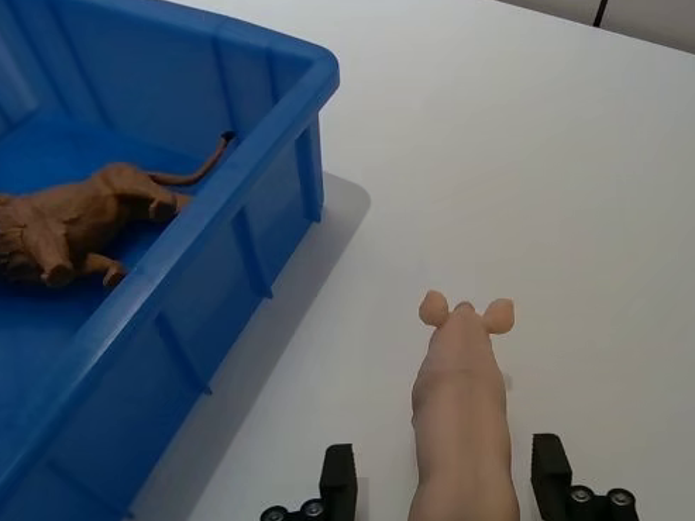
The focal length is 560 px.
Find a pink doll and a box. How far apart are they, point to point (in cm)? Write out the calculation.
Pink doll: at (463, 424), depth ≈ 15.3 cm
Box: at (284, 64), depth ≈ 21.3 cm
Offset across the image ≈ 14.4 cm
Depth offset = 21.3 - 15.3 = 6.0 cm
Distance = sqrt(offset across the image^2 + depth offset^2) = sqrt(14.4^2 + 6.0^2) = 15.6 cm
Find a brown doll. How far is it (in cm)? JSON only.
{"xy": [78, 223], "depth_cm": 21.0}
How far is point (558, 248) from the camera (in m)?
0.27
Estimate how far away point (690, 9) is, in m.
0.36
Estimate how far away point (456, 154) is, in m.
0.30
